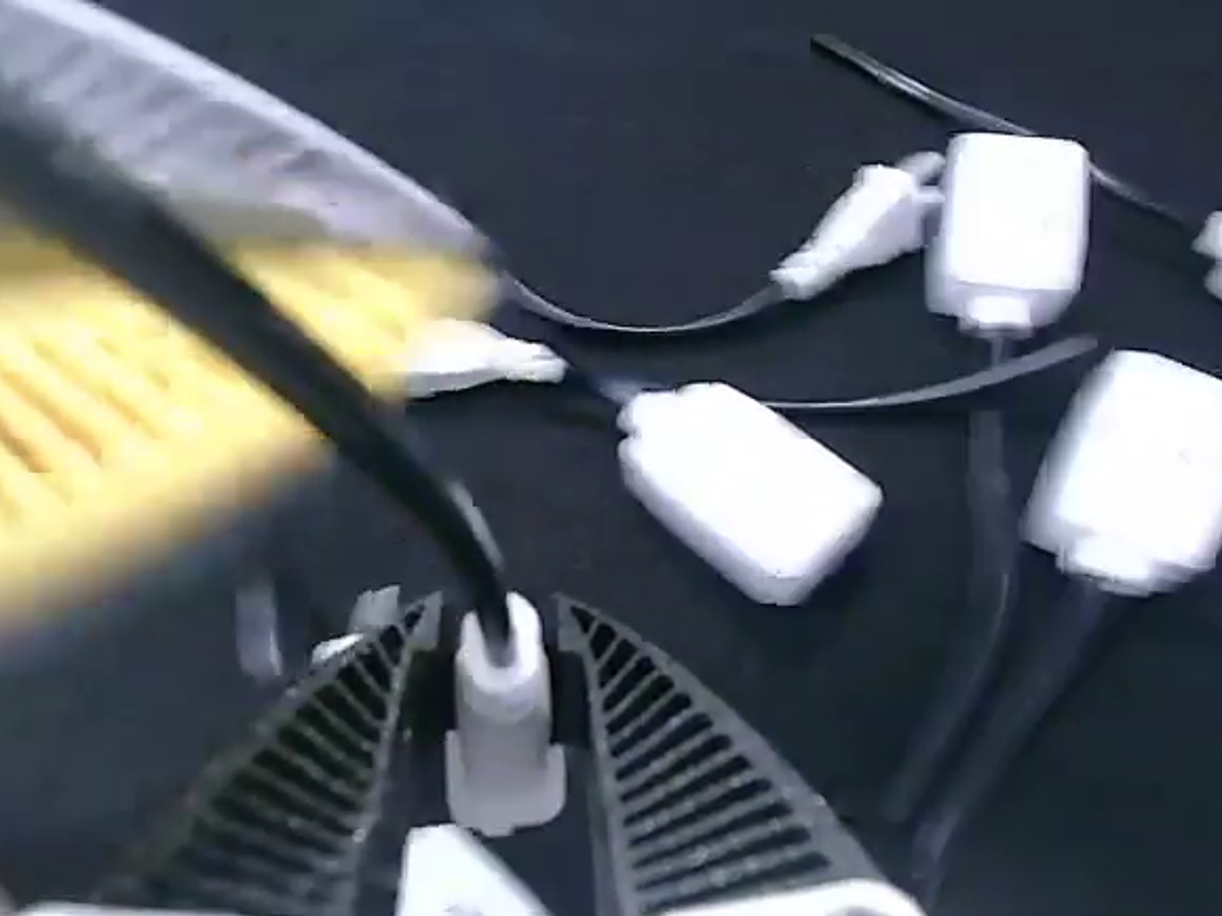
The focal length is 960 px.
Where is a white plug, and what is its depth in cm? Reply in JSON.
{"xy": [735, 480], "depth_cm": 21.2}
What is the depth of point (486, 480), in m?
0.241
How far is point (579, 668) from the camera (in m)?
0.118
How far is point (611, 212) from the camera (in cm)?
27.9
